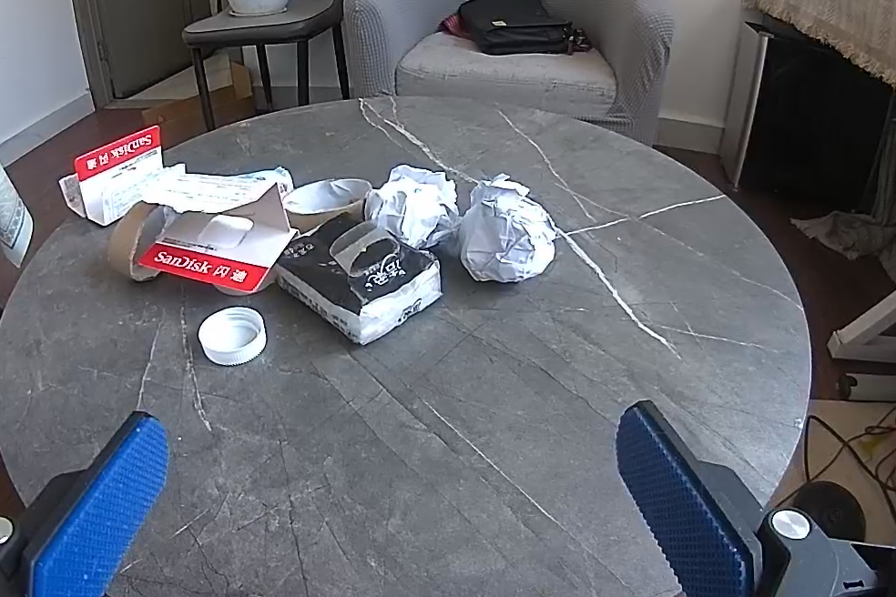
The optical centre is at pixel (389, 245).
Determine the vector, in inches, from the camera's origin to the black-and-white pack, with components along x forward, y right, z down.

[9.9, -0.4, 0.6]

